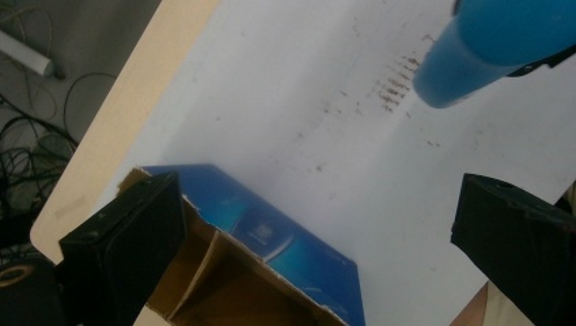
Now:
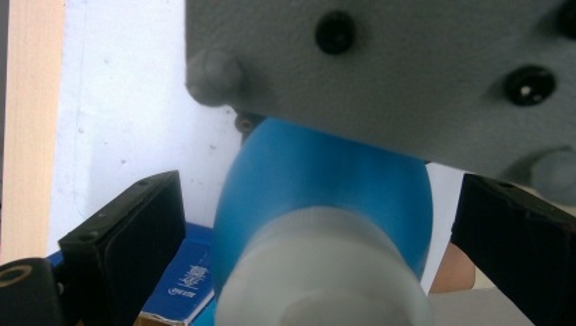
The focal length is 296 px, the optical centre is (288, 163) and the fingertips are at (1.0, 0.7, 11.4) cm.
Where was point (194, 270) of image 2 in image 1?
[263, 228]
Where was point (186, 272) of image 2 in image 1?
[258, 227]
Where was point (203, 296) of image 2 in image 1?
[272, 249]
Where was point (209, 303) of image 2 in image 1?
[279, 255]
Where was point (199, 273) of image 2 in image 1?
[266, 231]
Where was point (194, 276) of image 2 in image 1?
[264, 232]
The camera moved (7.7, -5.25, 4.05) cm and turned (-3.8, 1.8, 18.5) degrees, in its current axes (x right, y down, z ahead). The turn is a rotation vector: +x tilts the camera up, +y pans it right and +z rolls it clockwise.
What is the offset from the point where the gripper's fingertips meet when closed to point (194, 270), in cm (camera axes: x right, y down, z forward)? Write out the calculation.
Match in image 1: (263, 228)
Lens distortion: small
Without the rotation = (263, 228) rotated by (3.8, -1.8, -18.5) degrees = (273, 214)
Parallax in x = 273 − 194 = 79 px
Pixels from centre = 273 − 288 = -15 px
Depth = (focal length × move right − pixels from centre × move ahead) ÷ parallax = (296 × 7.7 − (-15) × 4.05) ÷ 79 = (2279.2 − (-60.75)) ÷ 79 = 2339.95 ÷ 79 = 29.6 cm
Right of the camera = (x − centre x) × depth ÷ focal length = (194 − 288) × 29.6 ÷ 296 = -9.4 cm
Down from the camera = (y − centre y) × depth ÷ focal length = (270 − 163) × 29.6 ÷ 296 = 10.7 cm
Offset = (right, down, depth) − fingertips = (-9.4, 10.7, 29.6) − (1.0, 0.7, 11.4) = (-10.4, 10.0, 18.2) cm
Between the fingers? no
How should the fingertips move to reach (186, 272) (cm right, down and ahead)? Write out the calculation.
Match in image 1: (258, 227)
Lens distortion: small
Without the rotation = (258, 227) rotated by (3.8, -1.8, -18.5) degrees = (268, 215)
Parallax in x = 268 − 186 = 82 px
Pixels from centre = 268 − 288 = -20 px
Depth = (focal length × move right − pixels from centre × move ahead) ÷ parallax = (296 × 7.7 − (-20) × 4.05) ÷ 82 = (2279.2 − (-81)) ÷ 82 = 2360.2 ÷ 82 = 28.8 cm
Right of the camera = (x − centre x) × depth ÷ focal length = (186 − 288) × 28.8 ÷ 296 = -9.9 cm
Down from the camera = (y − centre y) × depth ÷ focal length = (272 − 163) × 28.8 ÷ 296 = 10.6 cm
Offset = (right, down, depth) − fingertips = (-9.9, 10.6, 28.8) − (1.0, 0.7, 11.4) = (-10.9, 9.9, 17.4) cm
Between the fingers? no
